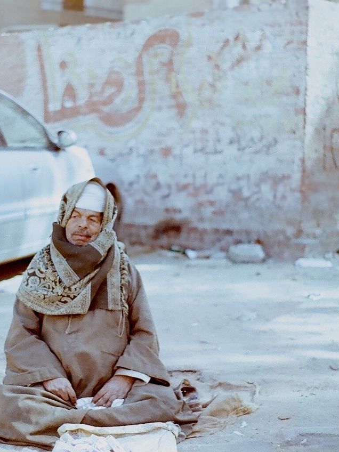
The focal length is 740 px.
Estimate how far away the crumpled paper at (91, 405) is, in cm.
297.1
